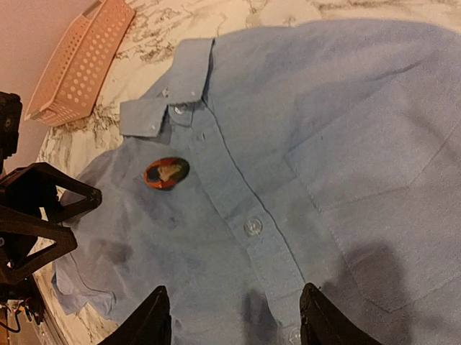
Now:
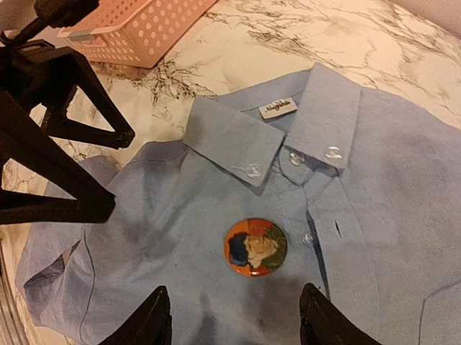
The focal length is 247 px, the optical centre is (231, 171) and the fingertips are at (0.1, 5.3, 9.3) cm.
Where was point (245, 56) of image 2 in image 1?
[139, 77]
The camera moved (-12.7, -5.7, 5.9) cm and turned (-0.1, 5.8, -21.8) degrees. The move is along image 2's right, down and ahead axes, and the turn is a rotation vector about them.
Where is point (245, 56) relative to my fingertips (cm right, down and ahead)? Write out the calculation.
Same point in image 1: (139, 77)
Lens distortion: too large to triangulate
Depth ≈ 26.8 cm
Right of the camera ≈ 1.6 cm
Down from the camera ≈ -13.6 cm
Offset = (right, down, depth) - fingertips = (1.6, -13.6, 26.8) - (0.1, 5.3, 9.3) = (1.5, -18.9, 17.5) cm
Between the fingers? no
